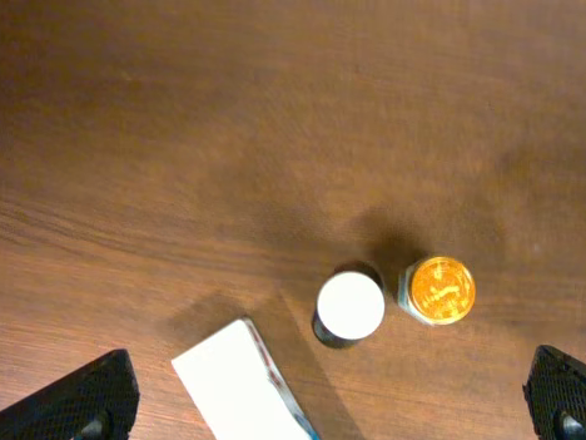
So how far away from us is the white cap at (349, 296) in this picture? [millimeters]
The estimated depth of the white cap at (349, 296) from the camera is 185 millimeters.
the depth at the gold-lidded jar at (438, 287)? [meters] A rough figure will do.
The range from the camera to the gold-lidded jar at (438, 287) is 0.24 meters.
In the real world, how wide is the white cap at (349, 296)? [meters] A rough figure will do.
To grasp the white cap at (349, 296), the gripper must open about 0.03 meters.
